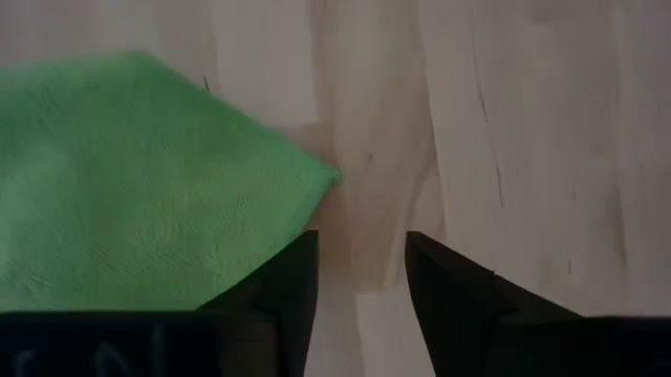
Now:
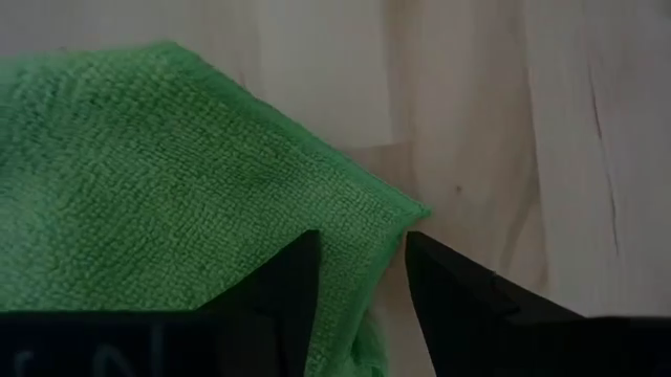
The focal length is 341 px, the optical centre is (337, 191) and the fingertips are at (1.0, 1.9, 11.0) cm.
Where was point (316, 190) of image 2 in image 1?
[256, 160]
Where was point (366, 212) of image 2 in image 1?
[296, 176]
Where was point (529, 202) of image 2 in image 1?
[428, 167]
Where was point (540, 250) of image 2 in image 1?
[438, 206]
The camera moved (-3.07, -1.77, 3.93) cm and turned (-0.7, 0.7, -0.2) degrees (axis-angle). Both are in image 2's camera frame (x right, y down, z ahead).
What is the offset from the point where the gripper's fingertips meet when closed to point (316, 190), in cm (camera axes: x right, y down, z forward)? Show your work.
In image 1: (256, 160)
Lens distortion: small
Corrected for the turn = (256, 160) rotated by (0.7, -0.7, 0.2) degrees = (252, 155)
Shift in x = 252 - 316 = -64 px
Pixels from centre = 252 - 337 = -85 px
Depth = (focal length × move right - pixels from centre × move ahead) / shift = (341 × (-3.07) - (-85) × 3.93) / (-64) = (-1046.87 - (-334.05)) / (-64) = -712.82 / (-64) = 11.1 cm
Right of the camera = (x - centre x) × depth / focal length = (316 - 337) × 11.1 / 341 = -0.7 cm
Down from the camera = (y - centre y) × depth / focal length = (190 - 191) × 11.1 / 341 = 0.0 cm
Offset = (right, down, depth) - fingertips = (-0.7, 0.0, 11.1) - (1.0, 1.9, 11.0) = (-1.7, -1.9, 0.1) cm
Is that point where the fingertips would close? maybe
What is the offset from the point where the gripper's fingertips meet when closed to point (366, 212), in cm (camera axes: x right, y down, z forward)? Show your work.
In image 1: (296, 176)
Lens distortion: small
Corrected for the turn = (296, 176) rotated by (0.7, -0.7, 0.2) degrees = (292, 172)
Shift in x = 292 - 366 = -74 px
Pixels from centre = 292 - 337 = -45 px
Depth = (focal length × move right - pixels from centre × move ahead) / shift = (341 × (-3.07) - (-45) × 3.93) / (-74) = (-1046.87 - (-176.85)) / (-74) = -870.02 / (-74) = 11.8 cm
Right of the camera = (x - centre x) × depth / focal length = (366 - 337) × 11.8 / 341 = 1.0 cm
Down from the camera = (y - centre y) × depth / focal length = (212 - 191) × 11.8 / 341 = 0.7 cm
Offset = (right, down, depth) - fingertips = (1.0, 0.7, 11.8) - (1.0, 1.9, 11.0) = (0.0, -1.2, 0.8) cm
Is that point where the fingertips would close? maybe
